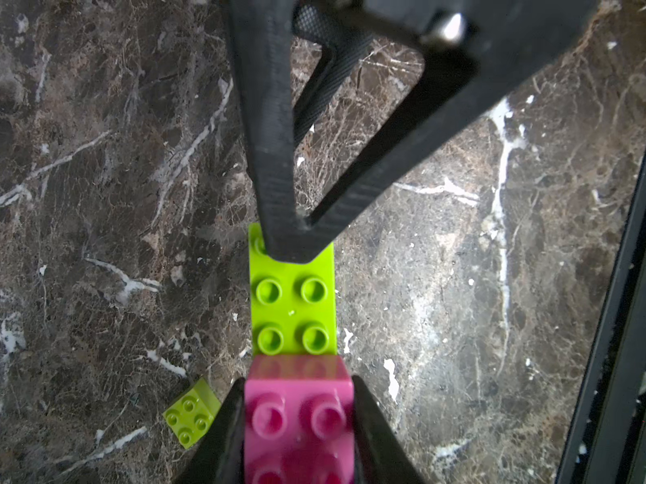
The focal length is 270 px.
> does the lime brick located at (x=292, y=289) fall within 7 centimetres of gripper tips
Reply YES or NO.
YES.
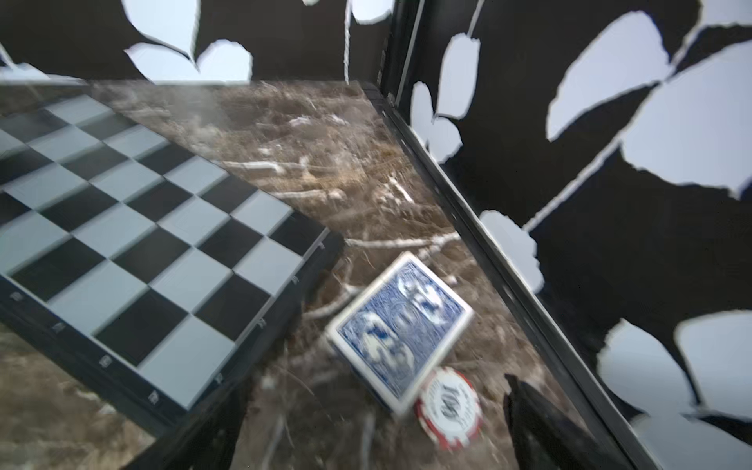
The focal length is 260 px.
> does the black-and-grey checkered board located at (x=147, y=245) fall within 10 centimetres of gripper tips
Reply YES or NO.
NO.
